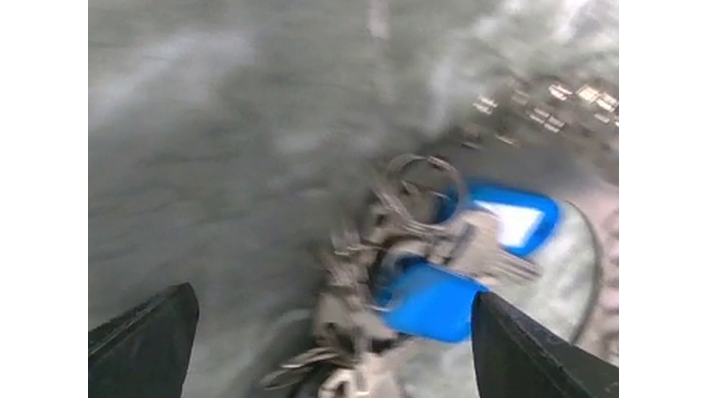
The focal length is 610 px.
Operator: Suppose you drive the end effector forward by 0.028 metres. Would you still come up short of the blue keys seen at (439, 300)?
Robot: no
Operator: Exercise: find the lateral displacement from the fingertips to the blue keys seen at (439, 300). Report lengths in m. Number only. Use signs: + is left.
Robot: -0.031
